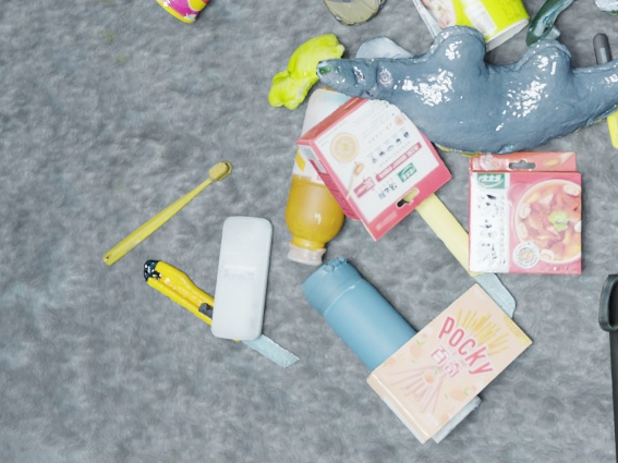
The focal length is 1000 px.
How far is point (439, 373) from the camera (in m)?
0.986
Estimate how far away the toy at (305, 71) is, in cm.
110.4
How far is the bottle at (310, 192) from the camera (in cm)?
107.8
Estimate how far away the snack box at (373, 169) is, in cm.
103.9
